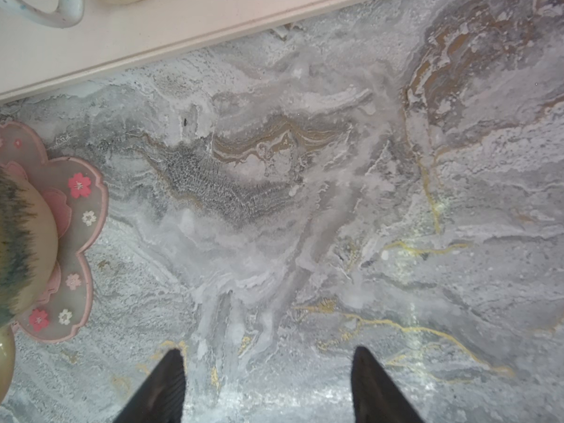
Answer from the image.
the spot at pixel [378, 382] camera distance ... 8 centimeters
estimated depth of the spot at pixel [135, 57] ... 19 centimeters
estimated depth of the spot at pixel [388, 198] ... 19 centimeters
